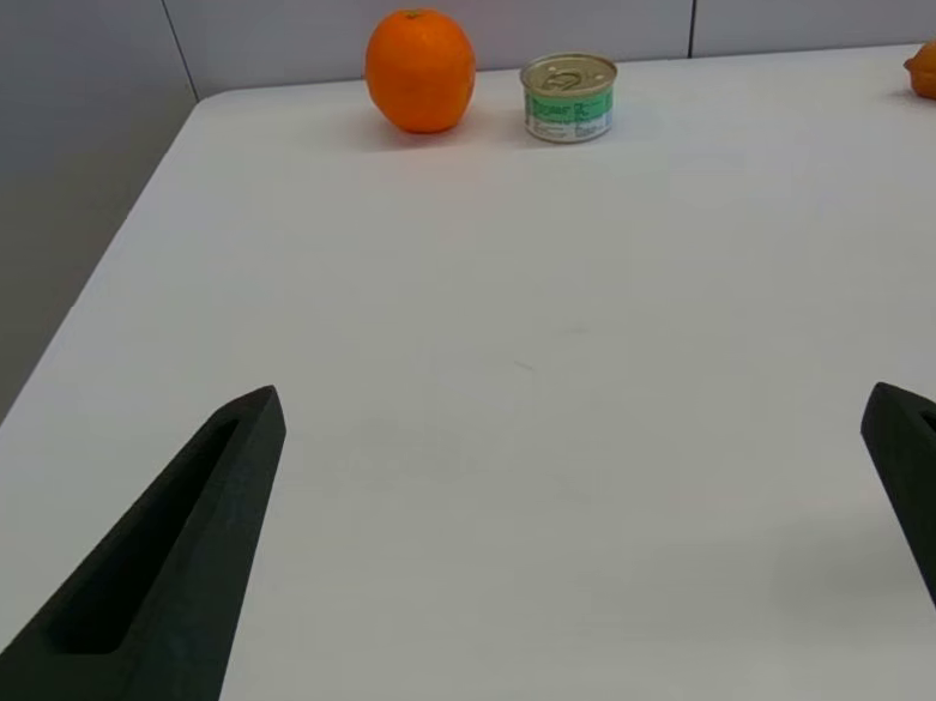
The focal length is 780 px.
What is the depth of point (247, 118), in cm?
58.5
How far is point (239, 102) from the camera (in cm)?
60.8
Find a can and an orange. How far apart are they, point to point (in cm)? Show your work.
Can: at (569, 79), depth ≈ 51.7 cm
Orange: at (421, 61), depth ≈ 49.9 cm
Gap across the image ≈ 9.7 cm
Depth gap = 51.7 − 49.9 = 1.8 cm
Straight-line distance = √(gap across the image² + depth gap²) = √(9.7² + 1.8²) = 9.9 cm
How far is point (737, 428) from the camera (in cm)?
33.2
